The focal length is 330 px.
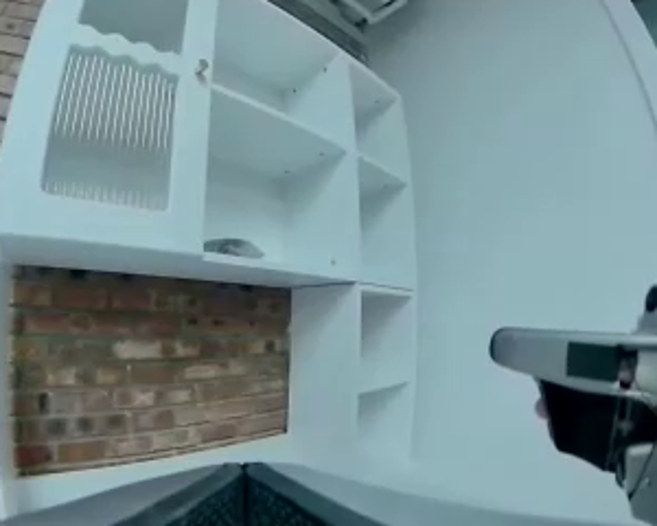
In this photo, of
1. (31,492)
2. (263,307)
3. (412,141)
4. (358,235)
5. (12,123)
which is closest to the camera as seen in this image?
(12,123)

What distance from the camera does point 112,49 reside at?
1.258ft

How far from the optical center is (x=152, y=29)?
1.462ft

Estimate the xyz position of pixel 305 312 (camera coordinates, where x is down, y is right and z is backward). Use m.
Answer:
(0.131, -0.058, -0.875)

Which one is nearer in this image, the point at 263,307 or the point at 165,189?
the point at 165,189

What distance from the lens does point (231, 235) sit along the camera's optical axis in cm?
80.4

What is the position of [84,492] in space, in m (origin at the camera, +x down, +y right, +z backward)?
(0.457, -0.452, -0.437)

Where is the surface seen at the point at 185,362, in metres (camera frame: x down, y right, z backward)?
(0.248, -0.345, -0.732)

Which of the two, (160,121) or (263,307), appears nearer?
(160,121)

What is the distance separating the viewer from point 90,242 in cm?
34.7

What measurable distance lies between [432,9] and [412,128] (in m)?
0.597

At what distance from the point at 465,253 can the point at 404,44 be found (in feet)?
3.291

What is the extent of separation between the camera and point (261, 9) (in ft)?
2.245

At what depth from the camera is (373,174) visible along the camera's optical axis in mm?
948

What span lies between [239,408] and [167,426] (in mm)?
216

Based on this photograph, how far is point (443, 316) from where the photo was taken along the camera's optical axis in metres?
1.201

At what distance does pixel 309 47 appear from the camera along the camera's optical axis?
32.68 inches

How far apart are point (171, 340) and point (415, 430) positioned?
3.144 feet

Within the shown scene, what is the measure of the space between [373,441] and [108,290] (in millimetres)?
881

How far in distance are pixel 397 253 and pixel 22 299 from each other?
0.978 metres

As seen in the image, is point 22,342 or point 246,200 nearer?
point 22,342

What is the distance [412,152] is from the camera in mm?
1369

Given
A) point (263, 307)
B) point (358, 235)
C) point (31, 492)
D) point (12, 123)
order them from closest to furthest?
point (12, 123) < point (31, 492) < point (358, 235) < point (263, 307)
